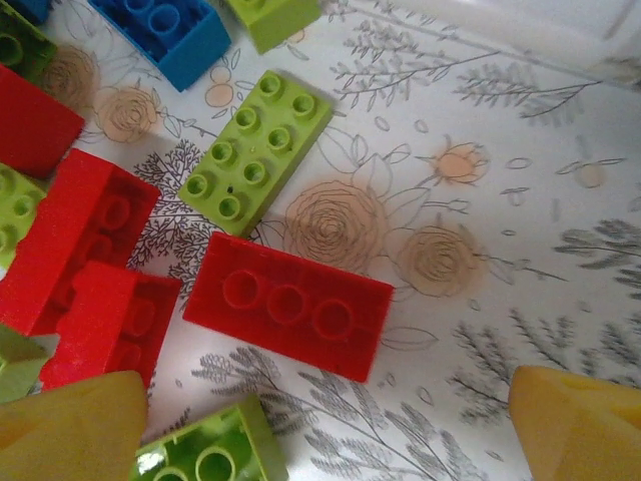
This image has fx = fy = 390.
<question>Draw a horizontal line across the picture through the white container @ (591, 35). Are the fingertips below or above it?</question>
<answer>The fingertips appear below the white container @ (591, 35) in the picture.</answer>
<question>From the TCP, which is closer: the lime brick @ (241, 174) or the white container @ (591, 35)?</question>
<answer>The answer is the lime brick.</answer>
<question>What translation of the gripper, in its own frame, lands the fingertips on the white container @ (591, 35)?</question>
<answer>The gripper should go 0.082 m to the right, 0.078 m up and 0.065 m forward.</answer>
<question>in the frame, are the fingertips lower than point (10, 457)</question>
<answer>No.</answer>
